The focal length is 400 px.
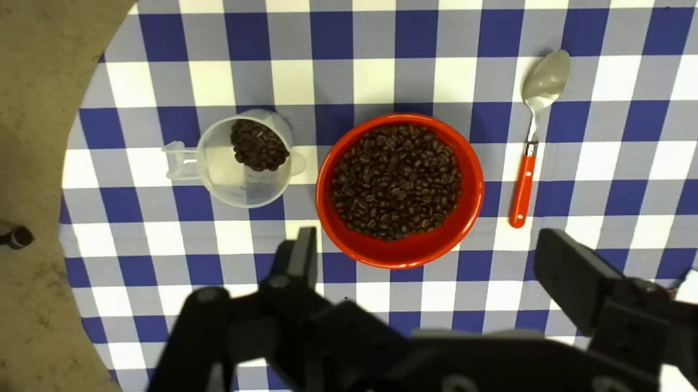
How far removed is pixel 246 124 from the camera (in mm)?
407

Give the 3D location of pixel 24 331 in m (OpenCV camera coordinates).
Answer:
(-1.169, 0.488, 1.445)

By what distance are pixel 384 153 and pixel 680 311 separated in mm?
314

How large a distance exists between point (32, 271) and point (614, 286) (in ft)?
5.598

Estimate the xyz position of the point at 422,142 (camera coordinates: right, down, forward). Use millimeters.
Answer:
(75, -55, 403)

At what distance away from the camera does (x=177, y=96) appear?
0.412 m

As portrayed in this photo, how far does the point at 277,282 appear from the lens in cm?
11.2

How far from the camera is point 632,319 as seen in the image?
96 millimetres

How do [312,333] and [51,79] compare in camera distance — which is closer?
[312,333]

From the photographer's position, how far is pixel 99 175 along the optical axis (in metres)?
0.443

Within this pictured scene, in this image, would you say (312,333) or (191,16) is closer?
(312,333)

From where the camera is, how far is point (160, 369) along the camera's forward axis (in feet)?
0.269

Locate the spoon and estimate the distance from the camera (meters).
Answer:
[524, 188], 0.440 meters

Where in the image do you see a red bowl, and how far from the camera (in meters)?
(474, 163), 0.378 meters

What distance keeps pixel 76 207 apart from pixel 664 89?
2.119ft

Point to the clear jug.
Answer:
(221, 169)

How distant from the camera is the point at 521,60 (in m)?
0.397

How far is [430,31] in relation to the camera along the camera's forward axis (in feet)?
1.273

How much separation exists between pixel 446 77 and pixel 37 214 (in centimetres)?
142.0

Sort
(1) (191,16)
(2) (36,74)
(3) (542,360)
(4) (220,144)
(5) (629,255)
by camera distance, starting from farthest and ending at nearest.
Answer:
(2) (36,74) → (5) (629,255) → (4) (220,144) → (1) (191,16) → (3) (542,360)
